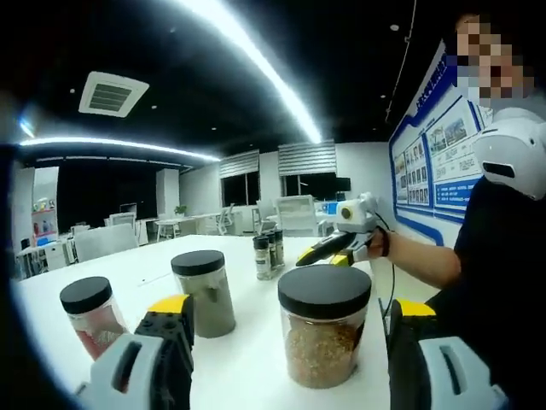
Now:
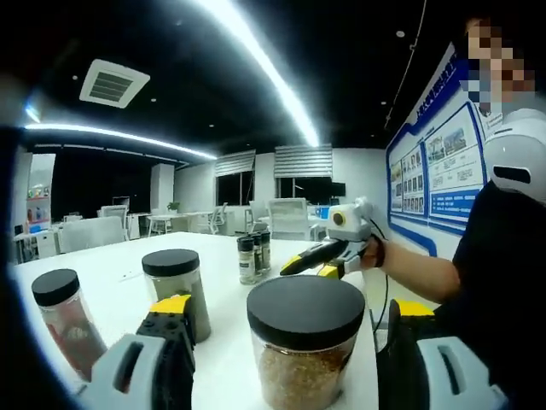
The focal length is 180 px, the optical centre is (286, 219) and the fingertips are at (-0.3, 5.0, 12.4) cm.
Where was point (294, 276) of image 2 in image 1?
[310, 266]
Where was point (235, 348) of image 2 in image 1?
[260, 336]
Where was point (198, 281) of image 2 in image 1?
[224, 278]
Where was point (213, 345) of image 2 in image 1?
[239, 336]
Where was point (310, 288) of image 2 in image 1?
[326, 272]
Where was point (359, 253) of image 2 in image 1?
[366, 243]
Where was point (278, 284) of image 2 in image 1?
[300, 271]
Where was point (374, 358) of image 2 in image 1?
[383, 338]
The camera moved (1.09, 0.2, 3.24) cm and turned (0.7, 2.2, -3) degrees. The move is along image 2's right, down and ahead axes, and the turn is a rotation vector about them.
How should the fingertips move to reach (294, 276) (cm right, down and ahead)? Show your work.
In image 1: (310, 266)
Lens distortion: small
With the camera's turn undone = (310, 266) rotated by (-0.7, -2.2, 3) degrees = (301, 269)
Shift in x = 301 − 294 = 7 px, too small to triangulate
Depth ≈ 15.8 cm
Right of the camera ≈ 0.8 cm
Down from the camera ≈ 5.2 cm
Offset = (right, down, depth) − fingertips = (0.8, 5.2, 15.8) − (-0.3, 5.0, 12.4) = (1.1, 0.2, 3.4) cm
Between the fingers? no
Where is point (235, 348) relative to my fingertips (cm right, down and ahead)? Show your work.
In image 1: (260, 336)
Lens distortion: too large to triangulate
Depth ≈ 18.8 cm
Right of the camera ≈ -6.9 cm
Down from the camera ≈ 17.1 cm
Offset = (right, down, depth) − fingertips = (-6.9, 17.1, 18.8) − (-0.3, 5.0, 12.4) = (-6.6, 12.1, 6.4) cm
Between the fingers? no
